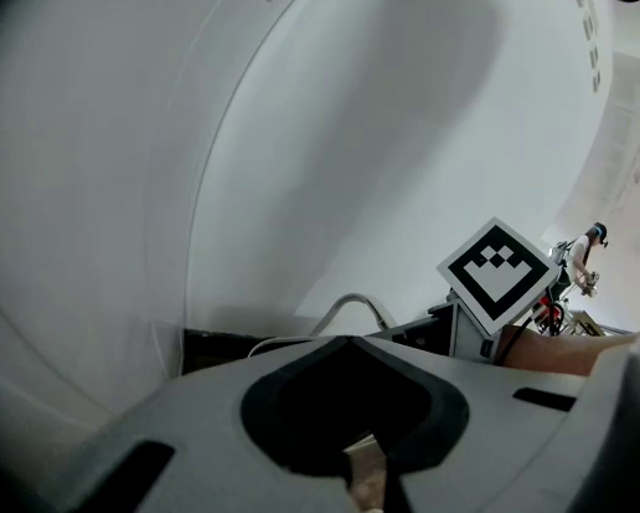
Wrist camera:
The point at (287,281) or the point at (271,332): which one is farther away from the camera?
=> the point at (271,332)
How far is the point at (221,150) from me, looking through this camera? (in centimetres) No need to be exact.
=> approximately 16 cm
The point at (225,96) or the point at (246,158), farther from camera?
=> the point at (246,158)
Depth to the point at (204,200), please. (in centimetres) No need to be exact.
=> approximately 19 cm
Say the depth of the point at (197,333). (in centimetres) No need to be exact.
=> approximately 32 cm
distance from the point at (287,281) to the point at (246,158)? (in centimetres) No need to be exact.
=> approximately 19 cm
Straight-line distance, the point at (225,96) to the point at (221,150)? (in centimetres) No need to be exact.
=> approximately 5 cm
